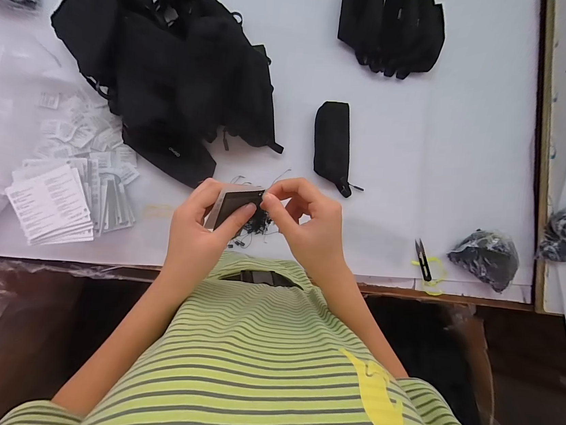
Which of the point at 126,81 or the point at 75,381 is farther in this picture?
the point at 126,81

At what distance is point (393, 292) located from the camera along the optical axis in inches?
25.24

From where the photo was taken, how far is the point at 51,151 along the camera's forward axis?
54.2cm

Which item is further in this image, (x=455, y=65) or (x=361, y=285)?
(x=455, y=65)

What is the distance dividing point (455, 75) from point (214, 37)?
1023mm

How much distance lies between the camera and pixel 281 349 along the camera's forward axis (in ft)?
0.744

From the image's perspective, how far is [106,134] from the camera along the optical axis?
553 mm

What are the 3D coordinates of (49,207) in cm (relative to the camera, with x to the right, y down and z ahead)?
(-37.9, -0.9, 42.4)

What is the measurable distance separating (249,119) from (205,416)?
0.497 m

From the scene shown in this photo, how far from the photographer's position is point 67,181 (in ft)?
1.391

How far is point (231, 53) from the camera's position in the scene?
0.466 meters

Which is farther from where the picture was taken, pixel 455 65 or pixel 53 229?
pixel 455 65

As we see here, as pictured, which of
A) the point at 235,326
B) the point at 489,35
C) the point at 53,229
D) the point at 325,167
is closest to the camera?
the point at 235,326

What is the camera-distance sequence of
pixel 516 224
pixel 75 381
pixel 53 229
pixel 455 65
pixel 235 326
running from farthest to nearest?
pixel 455 65
pixel 516 224
pixel 53 229
pixel 75 381
pixel 235 326

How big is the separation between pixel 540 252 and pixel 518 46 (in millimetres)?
636

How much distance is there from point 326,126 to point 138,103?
0.392m

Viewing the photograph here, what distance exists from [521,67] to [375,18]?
0.549 meters

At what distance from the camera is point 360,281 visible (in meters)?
0.633

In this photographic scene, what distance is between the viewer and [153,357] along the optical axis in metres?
0.201

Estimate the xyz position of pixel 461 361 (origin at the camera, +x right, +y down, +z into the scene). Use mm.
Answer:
(610, 507, 893)

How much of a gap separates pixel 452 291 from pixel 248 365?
68.1 centimetres

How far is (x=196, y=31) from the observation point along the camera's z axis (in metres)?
0.426

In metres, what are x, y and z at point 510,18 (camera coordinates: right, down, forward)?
(0.727, -0.621, 0.834)
